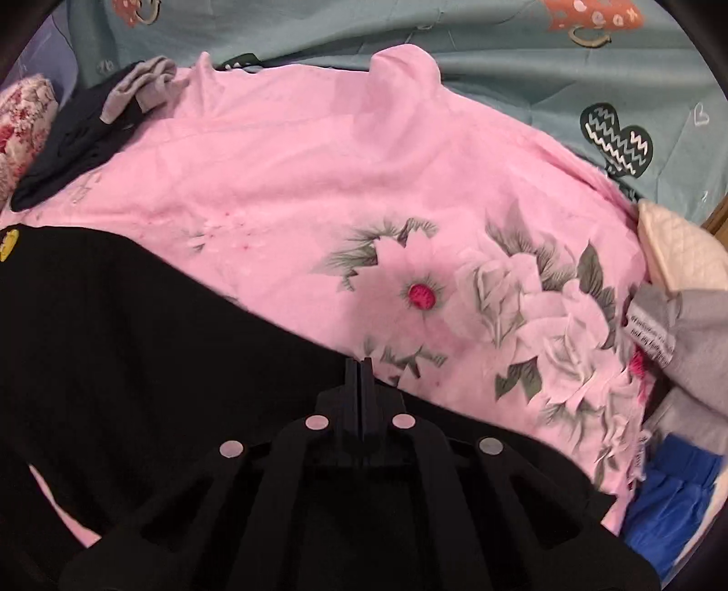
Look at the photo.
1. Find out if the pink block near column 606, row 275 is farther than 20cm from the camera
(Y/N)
Not found
2. Is pixel column 519, row 268 less than 39cm away from where the picture was taken? (Y/N)
Y
